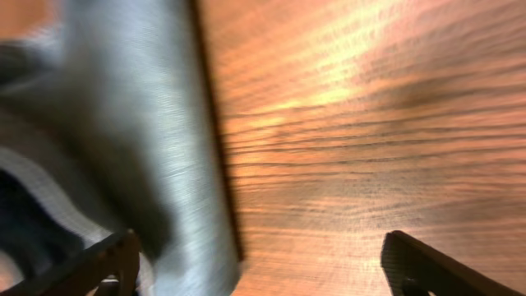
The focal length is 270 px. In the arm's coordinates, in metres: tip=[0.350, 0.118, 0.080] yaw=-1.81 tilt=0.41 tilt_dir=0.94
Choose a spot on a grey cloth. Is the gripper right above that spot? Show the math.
Grey cloth: pixel (116, 93)
Where the gripper would land: (312, 166)
Error right in the image ≈ -0.141 m
Error up in the image ≈ 0.044 m
Image right, in the arm's axes = (cos(yaw), sin(yaw)) = (cos(-1.81), sin(-1.81)) = (-0.237, -0.972)
Image up, in the arm's axes = (-sin(yaw), cos(yaw)) = (0.972, -0.237)
Move = error right × image right + error up × image up = -0.141 × (-0.237, -0.972) + 0.044 × (0.972, -0.237) = (0.076, 0.127) m
New position = tip + move = (0.350, 0.118) + (0.076, 0.127) = (0.426, 0.245) m
Length of the move = √(0.076² + 0.127²) = 0.148 m
Lined up (within 0.02 m)? 0.148 ≥ 0.02, so no
